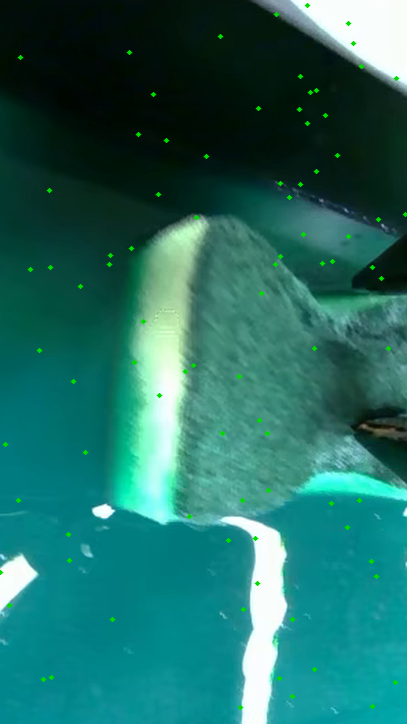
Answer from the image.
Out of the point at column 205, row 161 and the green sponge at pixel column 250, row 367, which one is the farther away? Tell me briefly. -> The farther one is the point at column 205, row 161.
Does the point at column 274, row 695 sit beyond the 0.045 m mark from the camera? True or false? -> True.
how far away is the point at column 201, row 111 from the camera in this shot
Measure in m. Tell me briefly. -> Its depth is about 0.097 m.
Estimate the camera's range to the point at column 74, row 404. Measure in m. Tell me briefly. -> 0.092 m from the camera.
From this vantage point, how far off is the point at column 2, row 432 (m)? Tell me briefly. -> It's roughly 0.085 m from the lens.
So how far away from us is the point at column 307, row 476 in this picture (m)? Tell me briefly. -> Roughly 0.084 m from the viewpoint.
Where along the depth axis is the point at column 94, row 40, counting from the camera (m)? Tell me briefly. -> Its depth is about 0.081 m.
